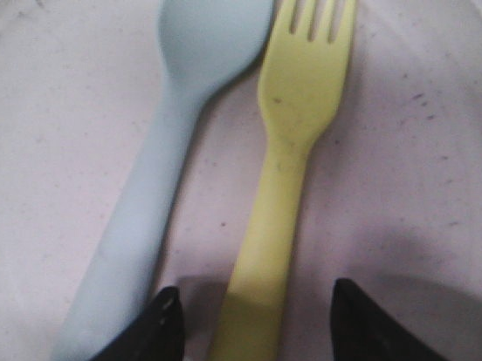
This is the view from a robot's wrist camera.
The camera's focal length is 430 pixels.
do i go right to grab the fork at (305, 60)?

Yes

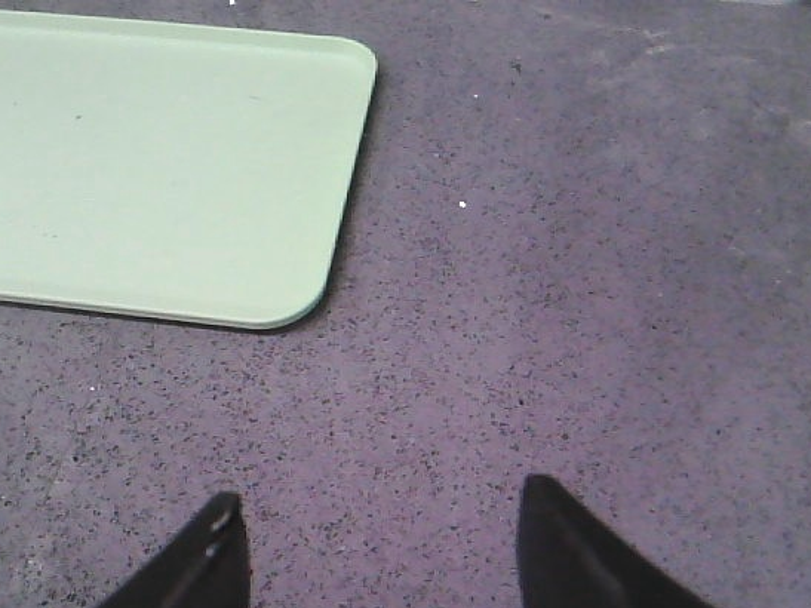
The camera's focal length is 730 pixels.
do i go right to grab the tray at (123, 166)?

No

